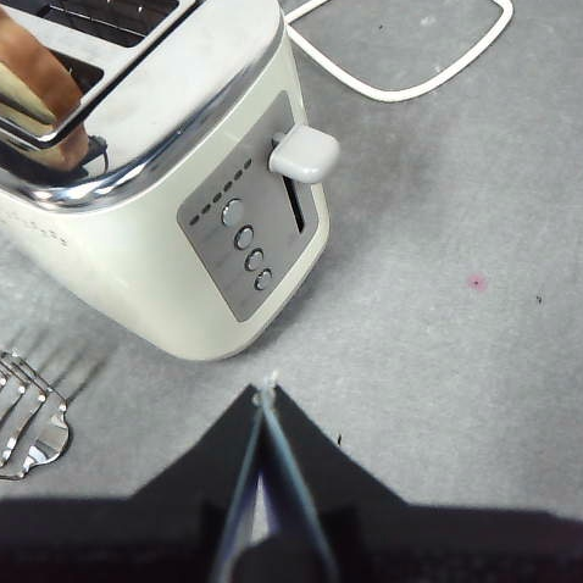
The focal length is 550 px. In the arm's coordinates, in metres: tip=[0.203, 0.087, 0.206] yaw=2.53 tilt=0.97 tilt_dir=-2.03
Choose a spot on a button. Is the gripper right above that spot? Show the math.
Button: pixel (234, 207)
Where the gripper would land: (349, 537)
Offset right in the image ≈ -0.033 m
Offset up in the image ≈ 0.125 m
Image right, in the arm's axes = (cos(yaw), sin(yaw)) = (cos(2.53), sin(2.53)) = (-0.819, 0.574)
Image up, in the arm's axes = (-sin(yaw), cos(yaw)) = (-0.574, -0.819)
Move = offset right × image right + offset up × image up = -0.033 × (-0.819, 0.574) + 0.125 × (-0.574, -0.819) = (-0.045, -0.121) m
New position = tip + move = (0.203, 0.087) + (-0.045, -0.121) = (0.158, -0.034) m
Length of the move = √((-0.045)² + (-0.121)²) = 0.129 m
Lined up (within 0.02 m)? 0.129 ≥ 0.02, so no
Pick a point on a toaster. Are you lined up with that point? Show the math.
Toaster: pixel (185, 228)
Where the gripper would land: (349, 537)
Offset right in the image ≈ -0.051 m
Offset up in the image ≈ 0.106 m
Image right, in the arm's axes = (cos(yaw), sin(yaw)) = (cos(2.53), sin(2.53)) = (-0.819, 0.574)
Image up, in the arm's axes = (-sin(yaw), cos(yaw)) = (-0.574, -0.819)
Move = offset right × image right + offset up × image up = -0.051 × (-0.819, 0.574) + 0.106 × (-0.574, -0.819) = (-0.019, -0.116) m
New position = tip + move = (0.203, 0.087) + (-0.019, -0.116) = (0.184, -0.029) m
Length of the move = √((-0.019)² + (-0.116)²) = 0.118 m
Lined up (within 0.02 m)? 0.118 ≥ 0.02, so no
